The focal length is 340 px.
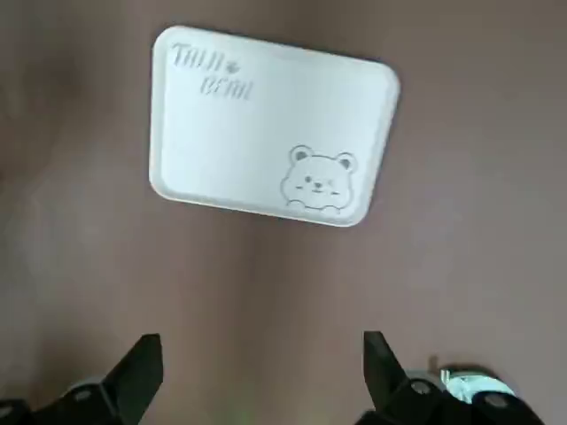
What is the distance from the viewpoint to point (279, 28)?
1.385 ft

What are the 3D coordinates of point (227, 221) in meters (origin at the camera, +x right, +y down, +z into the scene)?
(-0.085, 0.011, 0.508)

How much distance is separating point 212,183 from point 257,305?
21.1 cm

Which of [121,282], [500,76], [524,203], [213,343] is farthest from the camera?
[213,343]

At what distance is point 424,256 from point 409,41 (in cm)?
30.2

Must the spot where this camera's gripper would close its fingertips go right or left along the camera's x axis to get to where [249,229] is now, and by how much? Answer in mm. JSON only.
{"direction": "left", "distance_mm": 44}

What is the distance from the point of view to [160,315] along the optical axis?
56.5 cm

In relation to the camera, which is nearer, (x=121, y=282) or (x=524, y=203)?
(x=524, y=203)

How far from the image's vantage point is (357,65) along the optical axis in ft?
1.418

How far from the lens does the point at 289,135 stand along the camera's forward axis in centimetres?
46.4

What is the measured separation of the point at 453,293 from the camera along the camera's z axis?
54.3 cm

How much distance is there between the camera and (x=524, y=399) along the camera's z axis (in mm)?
613

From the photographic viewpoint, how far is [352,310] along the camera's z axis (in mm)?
556

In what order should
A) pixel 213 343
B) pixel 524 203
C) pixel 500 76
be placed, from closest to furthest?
pixel 500 76 → pixel 524 203 → pixel 213 343

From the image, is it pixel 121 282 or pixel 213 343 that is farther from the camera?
pixel 213 343

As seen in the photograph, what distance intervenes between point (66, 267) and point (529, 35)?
2.380 feet

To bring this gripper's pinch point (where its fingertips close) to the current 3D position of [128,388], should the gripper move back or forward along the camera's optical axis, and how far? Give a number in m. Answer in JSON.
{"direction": "back", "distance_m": 0.046}

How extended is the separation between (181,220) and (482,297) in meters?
0.487

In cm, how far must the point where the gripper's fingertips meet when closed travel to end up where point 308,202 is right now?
34.9

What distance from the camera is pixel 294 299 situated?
1.806ft

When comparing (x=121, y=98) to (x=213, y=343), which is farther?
(x=213, y=343)

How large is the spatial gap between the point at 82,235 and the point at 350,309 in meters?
0.433

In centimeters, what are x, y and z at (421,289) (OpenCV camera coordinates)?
(21.6, 11.9, 54.1)

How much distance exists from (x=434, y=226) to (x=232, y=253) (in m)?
0.305

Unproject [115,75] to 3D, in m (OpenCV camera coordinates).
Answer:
(-0.220, -0.180, 0.443)

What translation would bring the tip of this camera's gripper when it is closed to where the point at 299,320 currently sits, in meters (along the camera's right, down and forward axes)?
(0.032, 0.120, 0.408)

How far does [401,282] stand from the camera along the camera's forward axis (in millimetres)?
537
